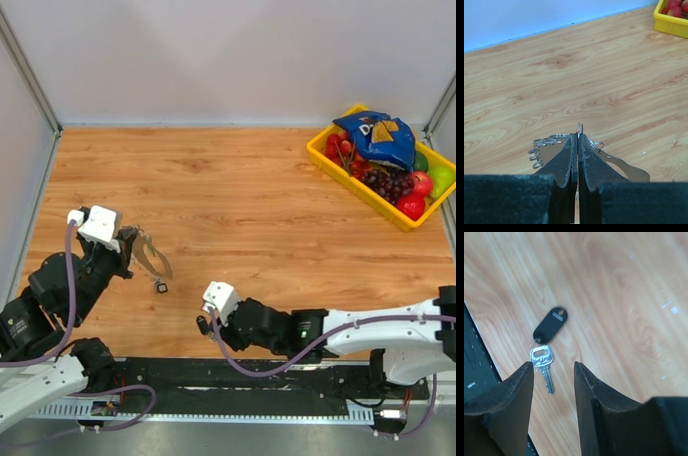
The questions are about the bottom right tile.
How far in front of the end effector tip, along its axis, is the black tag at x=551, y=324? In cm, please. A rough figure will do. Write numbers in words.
eight centimetres
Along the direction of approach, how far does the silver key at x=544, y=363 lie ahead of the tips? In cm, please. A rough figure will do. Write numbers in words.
four centimetres
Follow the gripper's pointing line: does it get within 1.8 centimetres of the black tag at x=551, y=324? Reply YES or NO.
NO
